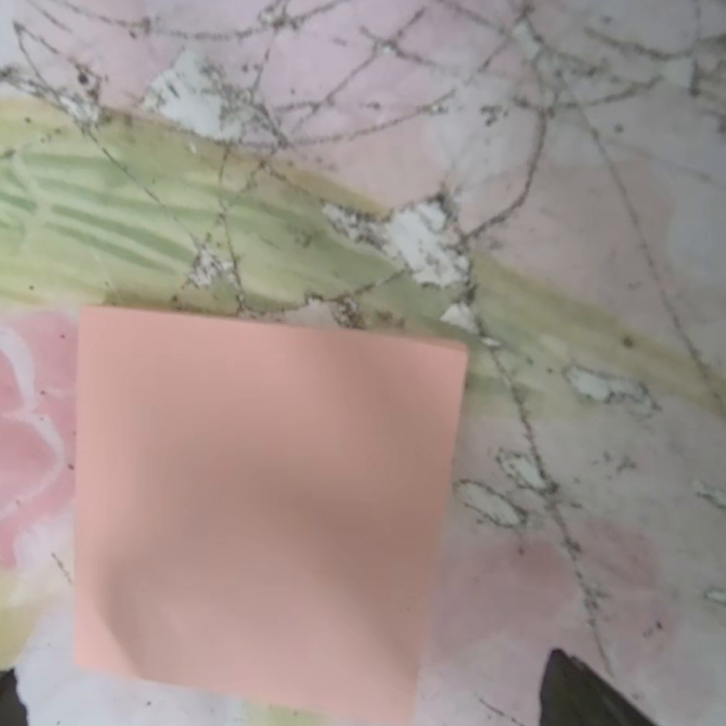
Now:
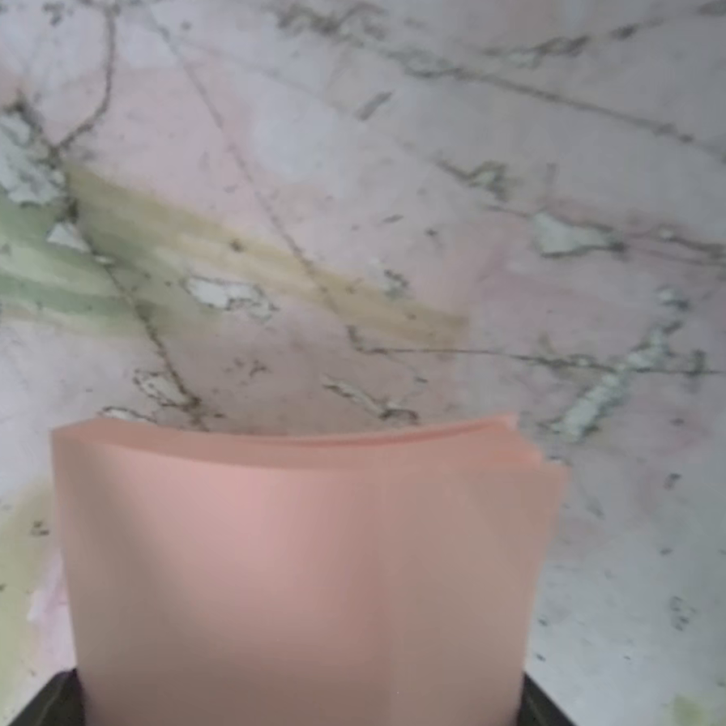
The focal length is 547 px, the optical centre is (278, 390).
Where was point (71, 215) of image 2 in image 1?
[468, 297]
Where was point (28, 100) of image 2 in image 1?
[449, 192]
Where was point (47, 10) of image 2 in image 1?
[484, 112]
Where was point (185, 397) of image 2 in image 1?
[544, 482]
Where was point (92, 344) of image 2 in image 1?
[463, 419]
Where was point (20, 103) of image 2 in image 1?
[441, 194]
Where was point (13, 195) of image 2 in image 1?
[417, 276]
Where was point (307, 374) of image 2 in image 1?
[679, 478]
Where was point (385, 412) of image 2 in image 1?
out of view
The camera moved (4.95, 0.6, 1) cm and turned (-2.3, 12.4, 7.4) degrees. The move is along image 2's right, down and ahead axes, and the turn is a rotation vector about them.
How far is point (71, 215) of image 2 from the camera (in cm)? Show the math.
Match in image 1: (468, 297)
Lens distortion: small, but non-square pixels can throw off triangulation
Estimated depth ≈ 10.2 cm
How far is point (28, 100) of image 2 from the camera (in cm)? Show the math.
Match in image 1: (449, 192)
Lens distortion: small, but non-square pixels can throw off triangulation
Estimated depth ≈ 9.8 cm
